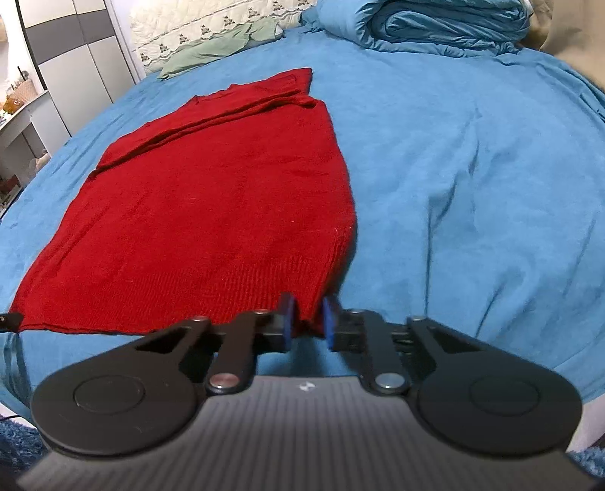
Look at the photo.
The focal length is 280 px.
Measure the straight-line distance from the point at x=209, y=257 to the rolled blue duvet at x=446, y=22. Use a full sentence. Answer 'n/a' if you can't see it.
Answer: The vector from the point at x=209, y=257 to the rolled blue duvet at x=446, y=22 has a length of 729 millimeters.
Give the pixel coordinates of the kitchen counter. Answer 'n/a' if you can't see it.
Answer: n/a
